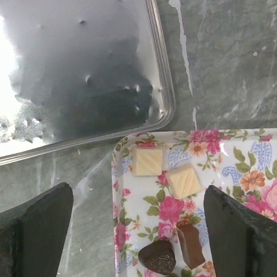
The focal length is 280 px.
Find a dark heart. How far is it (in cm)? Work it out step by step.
Location: (157, 256)
Edge pixels: (140, 262), (174, 254)
Apparent size = √((174 - 140)² + (262 - 254)²) = 35 px
Real size ≈ 3.2 cm
Distance = focal length × real size / apparent size = 280 × 3.2 / 35 = 25.6 cm
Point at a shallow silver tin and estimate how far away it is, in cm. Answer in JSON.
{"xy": [50, 77], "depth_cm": 24.0}
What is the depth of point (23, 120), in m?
0.24
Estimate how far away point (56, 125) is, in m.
0.24
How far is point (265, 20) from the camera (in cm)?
26.6
